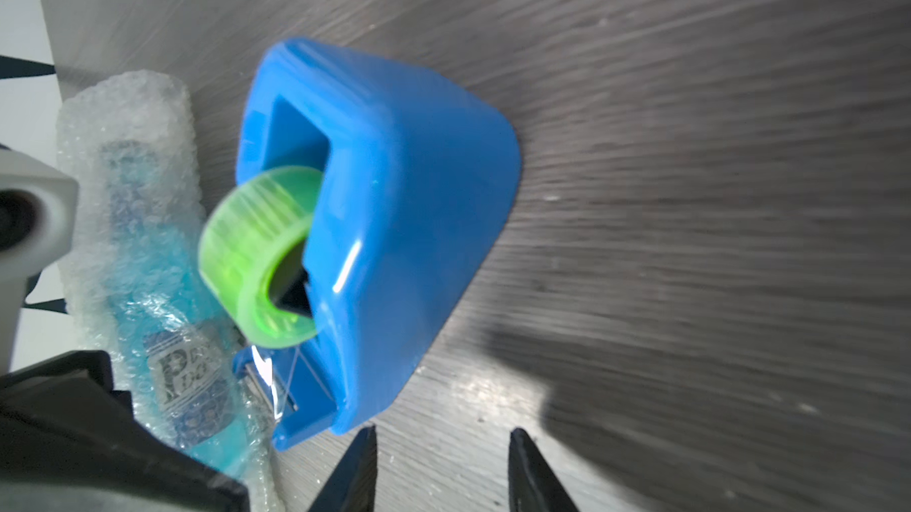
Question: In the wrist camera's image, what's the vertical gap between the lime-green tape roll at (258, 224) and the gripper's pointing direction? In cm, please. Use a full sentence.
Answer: In the wrist camera image, the vertical offset of the lime-green tape roll from the gripper's pointing line is 5.9 centimeters up.

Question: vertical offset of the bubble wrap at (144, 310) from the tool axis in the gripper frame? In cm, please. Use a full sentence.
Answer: The up/down move of the end effector in its own frame that lines it up with the bubble wrap at (144, 310) is 2.6 centimeters down.

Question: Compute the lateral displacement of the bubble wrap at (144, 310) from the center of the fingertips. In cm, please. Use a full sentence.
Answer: With respect to the gripper tips, the lateral displacement of the bubble wrap is 17.4 centimeters left.

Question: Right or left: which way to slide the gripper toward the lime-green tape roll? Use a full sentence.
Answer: The lime-green tape roll lies to the gripper's left.

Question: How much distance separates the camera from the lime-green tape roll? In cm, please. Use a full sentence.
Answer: The z-distance from the camera to the lime-green tape roll is 7.5 centimeters.

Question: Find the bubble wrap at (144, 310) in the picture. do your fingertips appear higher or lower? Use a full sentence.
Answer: In the picture, the fingertips appear lower than the bubble wrap at (144, 310).

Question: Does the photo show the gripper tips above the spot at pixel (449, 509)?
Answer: Yes.

